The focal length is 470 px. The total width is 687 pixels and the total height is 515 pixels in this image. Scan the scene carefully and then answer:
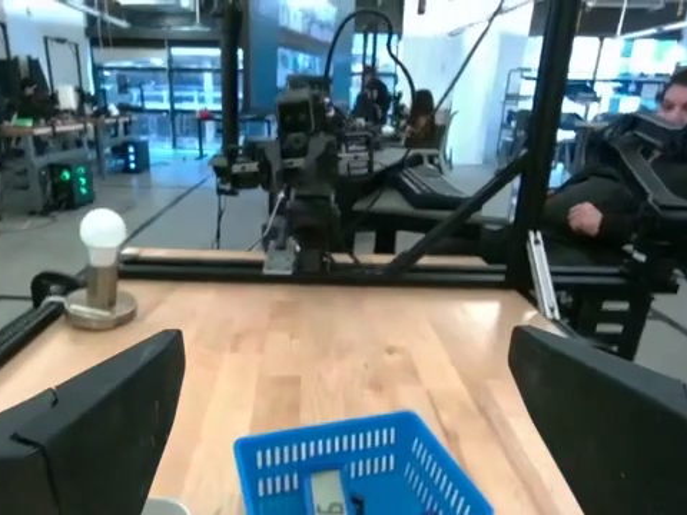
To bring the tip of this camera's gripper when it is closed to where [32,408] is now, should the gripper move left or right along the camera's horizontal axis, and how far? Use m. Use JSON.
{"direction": "left", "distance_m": 0.046}

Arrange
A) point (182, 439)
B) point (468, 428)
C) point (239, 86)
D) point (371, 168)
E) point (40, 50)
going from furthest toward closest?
1. point (40, 50)
2. point (239, 86)
3. point (371, 168)
4. point (468, 428)
5. point (182, 439)

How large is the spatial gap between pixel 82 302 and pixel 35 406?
0.638m

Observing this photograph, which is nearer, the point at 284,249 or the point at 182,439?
the point at 182,439

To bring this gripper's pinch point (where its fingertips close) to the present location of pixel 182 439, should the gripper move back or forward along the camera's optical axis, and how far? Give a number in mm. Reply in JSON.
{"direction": "forward", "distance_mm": 306}

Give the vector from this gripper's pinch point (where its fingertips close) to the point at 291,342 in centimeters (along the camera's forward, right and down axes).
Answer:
(49.6, -7.0, 9.2)

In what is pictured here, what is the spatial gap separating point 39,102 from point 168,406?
17.968 feet

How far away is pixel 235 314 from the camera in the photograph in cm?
67.9

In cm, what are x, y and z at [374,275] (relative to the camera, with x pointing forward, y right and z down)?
(80.9, 5.1, 3.1)

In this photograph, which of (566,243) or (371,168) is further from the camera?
(566,243)

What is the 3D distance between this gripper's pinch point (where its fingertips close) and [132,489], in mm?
53

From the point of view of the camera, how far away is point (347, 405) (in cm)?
48.8

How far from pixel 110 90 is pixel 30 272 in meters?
2.949

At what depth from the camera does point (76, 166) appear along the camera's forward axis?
4.643m

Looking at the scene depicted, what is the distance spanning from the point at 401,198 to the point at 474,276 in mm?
415

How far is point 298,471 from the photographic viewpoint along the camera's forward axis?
36.3cm

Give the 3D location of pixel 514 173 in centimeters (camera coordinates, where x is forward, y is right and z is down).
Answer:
(77.7, 27.5, -13.6)

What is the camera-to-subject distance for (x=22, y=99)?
4.230 metres

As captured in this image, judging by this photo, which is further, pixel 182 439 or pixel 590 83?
pixel 590 83

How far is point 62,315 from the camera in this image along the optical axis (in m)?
0.626

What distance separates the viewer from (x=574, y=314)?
868 millimetres

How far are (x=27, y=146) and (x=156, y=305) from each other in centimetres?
461.5

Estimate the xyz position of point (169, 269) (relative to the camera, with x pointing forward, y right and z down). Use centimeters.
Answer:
(79.1, -30.6, 2.1)

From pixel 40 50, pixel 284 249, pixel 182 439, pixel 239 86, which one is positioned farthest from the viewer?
pixel 40 50

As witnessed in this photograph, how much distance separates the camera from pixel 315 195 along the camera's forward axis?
0.770 m

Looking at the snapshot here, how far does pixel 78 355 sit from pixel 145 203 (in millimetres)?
4596

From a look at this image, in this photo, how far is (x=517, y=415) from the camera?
493mm
